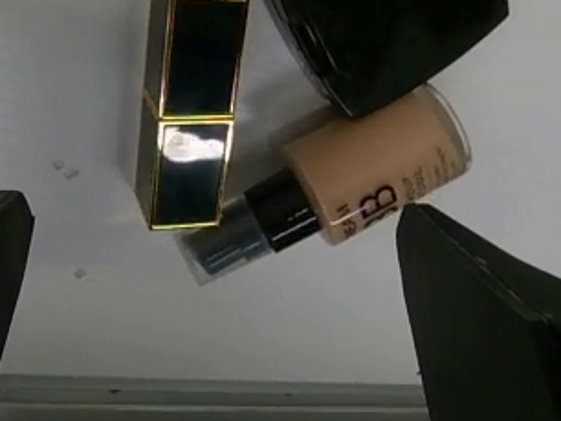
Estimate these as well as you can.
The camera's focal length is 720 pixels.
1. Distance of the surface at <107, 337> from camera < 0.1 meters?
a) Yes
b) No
b)
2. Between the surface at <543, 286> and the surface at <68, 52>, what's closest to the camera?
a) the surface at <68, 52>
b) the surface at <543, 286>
b)
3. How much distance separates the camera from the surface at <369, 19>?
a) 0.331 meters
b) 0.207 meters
b)
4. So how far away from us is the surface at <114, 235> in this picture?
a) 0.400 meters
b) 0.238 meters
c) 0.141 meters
b)
